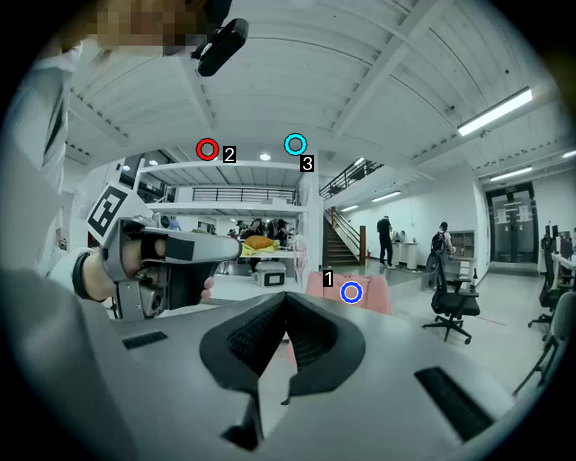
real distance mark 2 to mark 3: 2.89 metres.
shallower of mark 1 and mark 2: Mark 1.
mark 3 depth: 1.96 metres.
